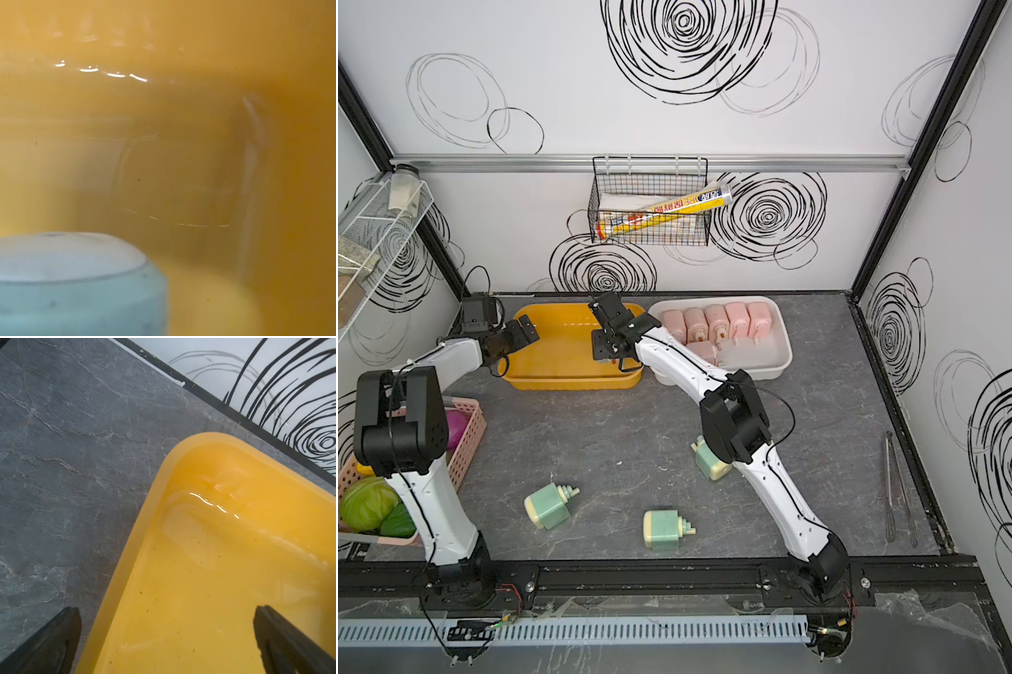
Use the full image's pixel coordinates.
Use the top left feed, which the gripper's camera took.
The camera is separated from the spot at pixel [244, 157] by 0.192 metres.
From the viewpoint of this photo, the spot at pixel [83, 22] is 0.170 metres away.
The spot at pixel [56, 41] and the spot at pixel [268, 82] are 0.114 metres apart.
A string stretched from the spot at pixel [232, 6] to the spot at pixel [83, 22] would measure 0.070 metres.
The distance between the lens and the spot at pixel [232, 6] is 0.157 metres.
